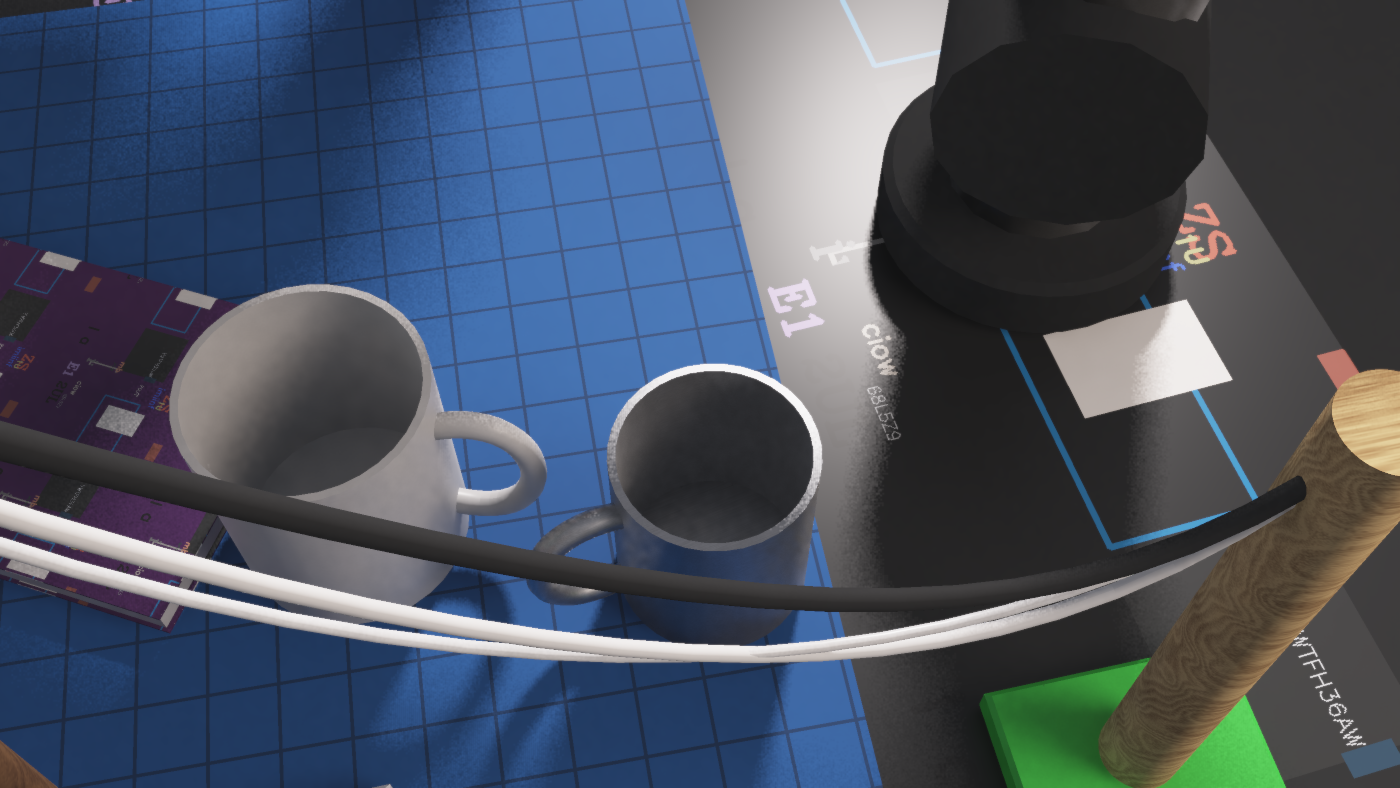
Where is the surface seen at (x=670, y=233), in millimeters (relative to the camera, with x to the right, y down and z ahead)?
(-14, -74, 673)

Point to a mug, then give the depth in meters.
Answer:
[704, 488], 0.598 meters

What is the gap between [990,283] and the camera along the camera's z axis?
620mm

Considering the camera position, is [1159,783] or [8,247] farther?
[8,247]

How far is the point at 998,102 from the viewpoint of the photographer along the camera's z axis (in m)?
0.545

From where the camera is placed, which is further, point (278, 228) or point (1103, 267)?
point (278, 228)

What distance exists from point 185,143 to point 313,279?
0.356ft

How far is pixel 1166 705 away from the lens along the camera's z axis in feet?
1.521

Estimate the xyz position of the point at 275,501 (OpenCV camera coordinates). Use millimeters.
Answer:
(-74, 19, 255)

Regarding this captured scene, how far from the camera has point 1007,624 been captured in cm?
38.8

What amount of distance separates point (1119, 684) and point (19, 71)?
0.590 metres

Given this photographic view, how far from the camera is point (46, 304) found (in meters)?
0.634

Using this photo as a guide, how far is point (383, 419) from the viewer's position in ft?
1.987

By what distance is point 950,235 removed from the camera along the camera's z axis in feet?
2.065

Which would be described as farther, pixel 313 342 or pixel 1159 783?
pixel 313 342

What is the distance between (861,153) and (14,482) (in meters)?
0.399

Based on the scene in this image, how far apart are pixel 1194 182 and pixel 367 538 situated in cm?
53.0

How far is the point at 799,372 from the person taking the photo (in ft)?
2.079
